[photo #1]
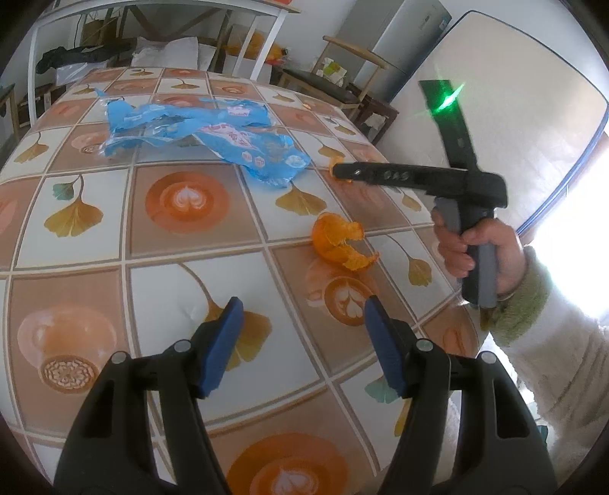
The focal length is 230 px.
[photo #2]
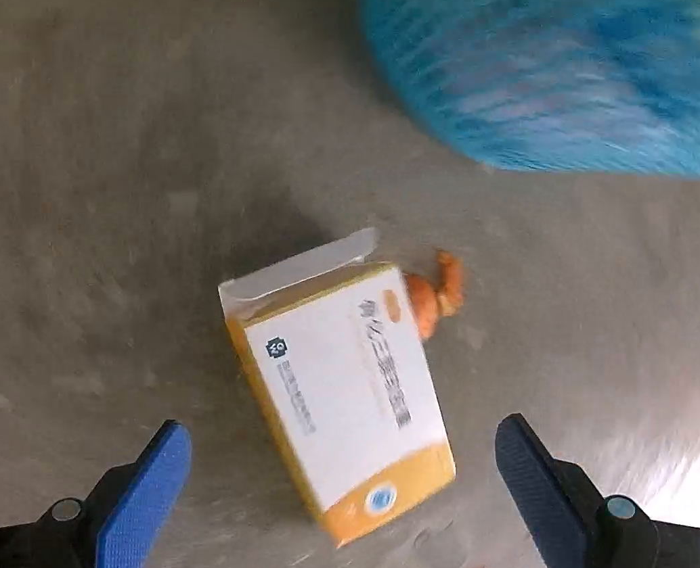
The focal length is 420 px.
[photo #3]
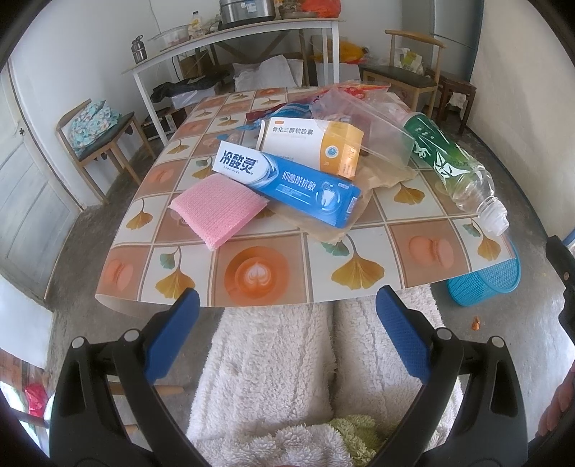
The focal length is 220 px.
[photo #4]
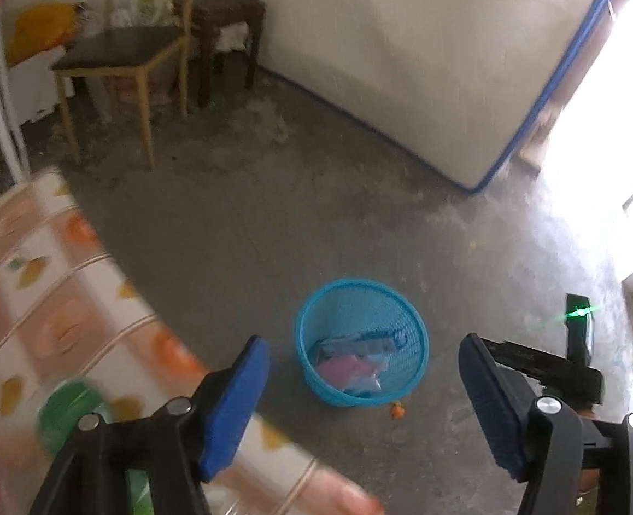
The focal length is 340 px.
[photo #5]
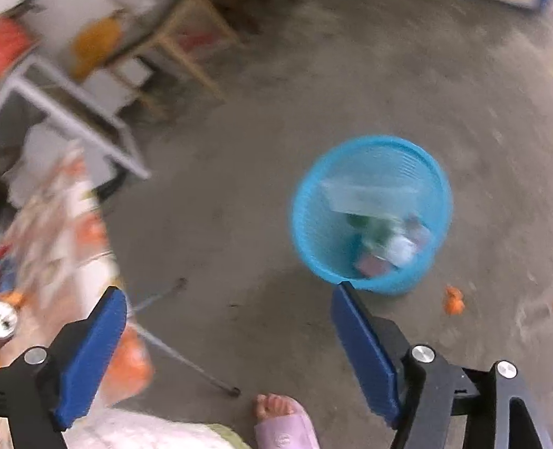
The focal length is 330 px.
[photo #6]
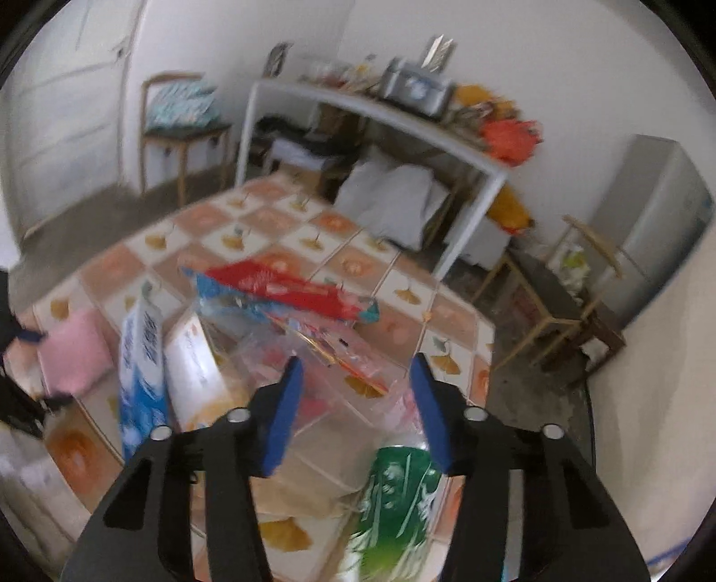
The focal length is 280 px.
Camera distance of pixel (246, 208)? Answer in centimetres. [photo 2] Along the camera's viewing axis, pixel (246, 208) is 17.4 centimeters out.
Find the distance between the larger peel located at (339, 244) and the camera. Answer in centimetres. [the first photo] The range from the camera to the larger peel located at (339, 244) is 16.3 centimeters.
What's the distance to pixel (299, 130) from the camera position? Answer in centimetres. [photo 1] The depth of pixel (299, 130) is 31.8 centimeters.
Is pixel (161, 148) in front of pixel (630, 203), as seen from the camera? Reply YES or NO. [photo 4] YES
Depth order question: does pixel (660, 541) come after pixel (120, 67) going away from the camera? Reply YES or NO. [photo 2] NO
